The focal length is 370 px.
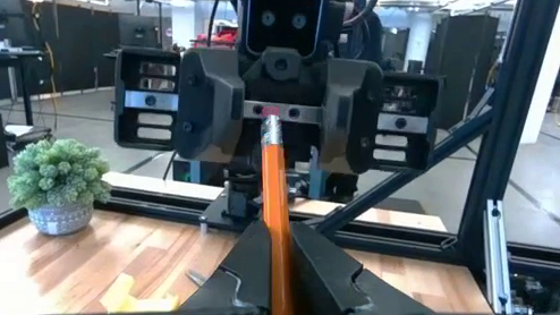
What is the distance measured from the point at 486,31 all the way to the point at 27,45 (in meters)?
5.264

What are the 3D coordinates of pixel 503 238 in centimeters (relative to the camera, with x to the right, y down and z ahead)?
(31.1, 11.4, 52.5)

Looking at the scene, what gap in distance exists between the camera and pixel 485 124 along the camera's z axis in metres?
0.524

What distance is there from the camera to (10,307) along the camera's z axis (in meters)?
0.400

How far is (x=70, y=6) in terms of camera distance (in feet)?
15.687

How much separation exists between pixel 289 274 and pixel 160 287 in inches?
16.93

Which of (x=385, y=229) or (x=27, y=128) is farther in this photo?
(x=27, y=128)

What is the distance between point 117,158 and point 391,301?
3.981 metres

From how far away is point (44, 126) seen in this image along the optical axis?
438.6 cm

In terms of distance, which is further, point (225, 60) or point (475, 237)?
point (475, 237)

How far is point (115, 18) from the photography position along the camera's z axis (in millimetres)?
5305

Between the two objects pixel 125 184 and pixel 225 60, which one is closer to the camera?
pixel 225 60

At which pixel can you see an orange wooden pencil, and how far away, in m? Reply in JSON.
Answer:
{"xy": [278, 198], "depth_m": 0.108}

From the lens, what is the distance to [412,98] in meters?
0.209

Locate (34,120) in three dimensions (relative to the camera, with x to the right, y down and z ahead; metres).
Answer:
(-3.152, -0.476, 4.513)

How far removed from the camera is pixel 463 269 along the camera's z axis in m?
0.576

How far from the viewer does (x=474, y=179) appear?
555 mm

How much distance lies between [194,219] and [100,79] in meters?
5.484
